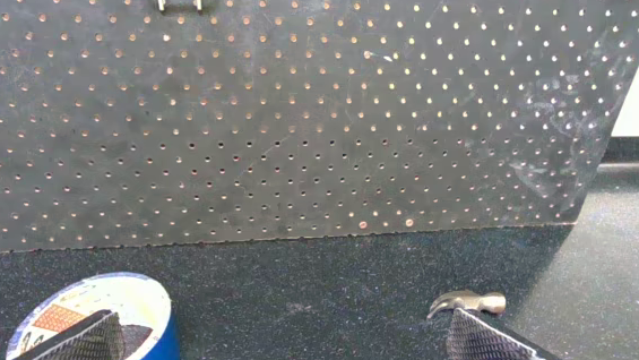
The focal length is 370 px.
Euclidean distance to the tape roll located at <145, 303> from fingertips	21 cm
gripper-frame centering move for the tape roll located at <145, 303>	left 11 cm, then down 12 cm
